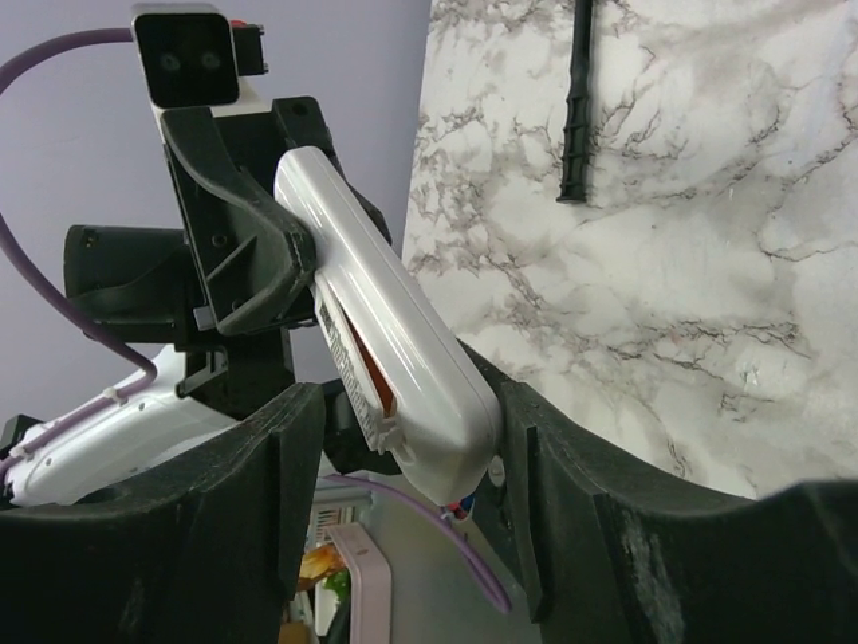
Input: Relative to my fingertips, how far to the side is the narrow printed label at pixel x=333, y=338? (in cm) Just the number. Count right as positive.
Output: -2.6
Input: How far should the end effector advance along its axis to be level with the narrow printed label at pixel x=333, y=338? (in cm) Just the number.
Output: 2.6
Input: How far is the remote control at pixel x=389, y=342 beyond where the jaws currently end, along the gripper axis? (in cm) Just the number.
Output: 0.8
